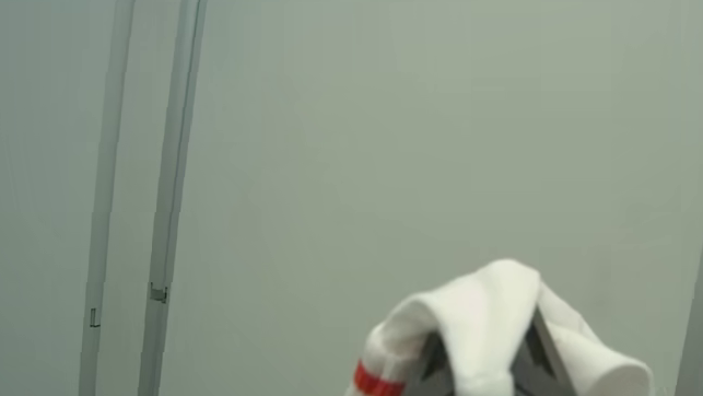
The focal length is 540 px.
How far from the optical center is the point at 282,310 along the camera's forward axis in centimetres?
87.7

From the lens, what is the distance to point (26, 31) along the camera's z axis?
95.4 cm

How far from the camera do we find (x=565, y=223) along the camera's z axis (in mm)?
610

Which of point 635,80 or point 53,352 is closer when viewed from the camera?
point 635,80

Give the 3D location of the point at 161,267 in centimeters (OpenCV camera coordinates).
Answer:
(-33.9, 13.0, 106.1)

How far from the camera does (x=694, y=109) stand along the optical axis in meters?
0.54

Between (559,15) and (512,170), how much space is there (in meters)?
0.20

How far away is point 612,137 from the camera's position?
1.928 ft

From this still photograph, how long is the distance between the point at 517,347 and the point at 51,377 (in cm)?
112.3

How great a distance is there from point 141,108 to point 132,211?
7.46 inches

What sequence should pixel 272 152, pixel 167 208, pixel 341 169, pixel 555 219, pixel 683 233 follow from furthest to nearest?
pixel 167 208
pixel 272 152
pixel 341 169
pixel 555 219
pixel 683 233

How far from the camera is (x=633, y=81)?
0.58 meters

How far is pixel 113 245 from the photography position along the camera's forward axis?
112.9cm

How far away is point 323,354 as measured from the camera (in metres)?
0.82

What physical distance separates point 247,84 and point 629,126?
2.096 feet

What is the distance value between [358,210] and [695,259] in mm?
462

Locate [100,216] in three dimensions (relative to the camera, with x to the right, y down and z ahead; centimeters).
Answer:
(-43.7, 3.6, 106.0)

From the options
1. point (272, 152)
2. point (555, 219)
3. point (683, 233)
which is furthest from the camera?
point (272, 152)

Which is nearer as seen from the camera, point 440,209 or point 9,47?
point 440,209

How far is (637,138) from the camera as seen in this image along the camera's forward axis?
570 mm

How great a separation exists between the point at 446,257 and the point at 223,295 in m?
0.44

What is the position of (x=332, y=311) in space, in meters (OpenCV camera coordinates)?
(-0.027, 0.169, 0.814)
